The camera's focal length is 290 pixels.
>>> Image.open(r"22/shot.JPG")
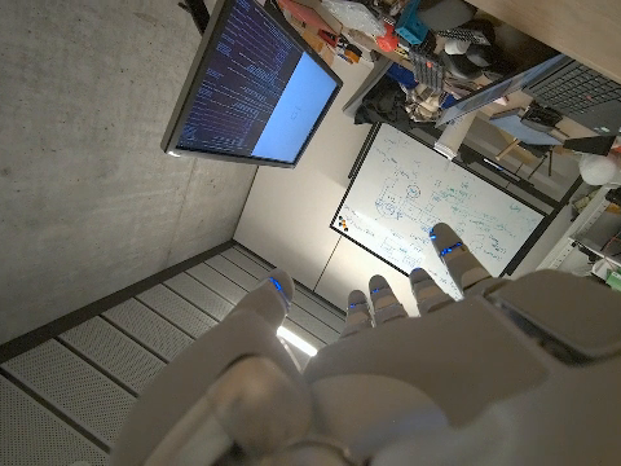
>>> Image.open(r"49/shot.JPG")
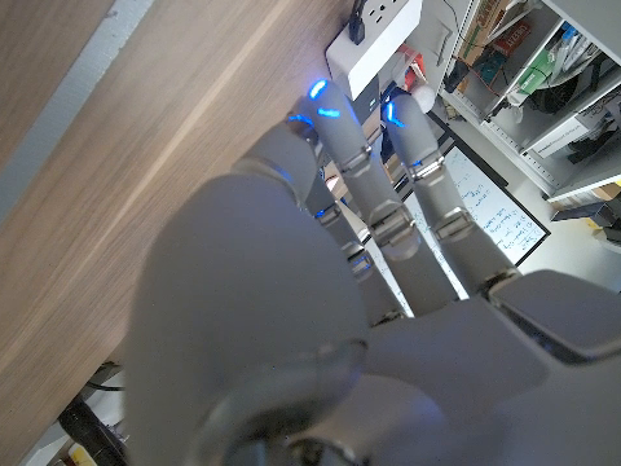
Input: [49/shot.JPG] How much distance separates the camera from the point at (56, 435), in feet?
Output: Looking through the camera, the point at (56, 435) is about 2.1 feet away.
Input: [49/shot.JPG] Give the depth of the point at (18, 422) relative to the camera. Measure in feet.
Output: The camera sees the point at (18, 422) at a depth of 1.5 feet.
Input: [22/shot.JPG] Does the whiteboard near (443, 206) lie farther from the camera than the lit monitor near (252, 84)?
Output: Yes.
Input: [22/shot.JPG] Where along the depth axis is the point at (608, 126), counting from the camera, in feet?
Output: Relative to the camera, the point at (608, 126) sits at a depth of 1.8 feet.
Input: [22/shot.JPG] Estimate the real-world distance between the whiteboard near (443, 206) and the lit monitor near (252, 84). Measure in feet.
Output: Measured in 3D, the distance from the whiteboard near (443, 206) to the lit monitor near (252, 84) is 4.9 feet.
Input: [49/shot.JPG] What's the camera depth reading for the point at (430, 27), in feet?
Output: The z-distance from the camera to the point at (430, 27) is 4.9 feet.
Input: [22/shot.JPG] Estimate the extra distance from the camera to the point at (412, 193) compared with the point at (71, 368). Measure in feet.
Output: How much farther the point at (412, 193) is than the point at (71, 368) from the camera: 1.9 feet.
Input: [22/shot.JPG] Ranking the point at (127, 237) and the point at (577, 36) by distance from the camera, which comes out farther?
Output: Comparing how far the point at (127, 237) and the point at (577, 36) are from the camera, the farther is the point at (127, 237).
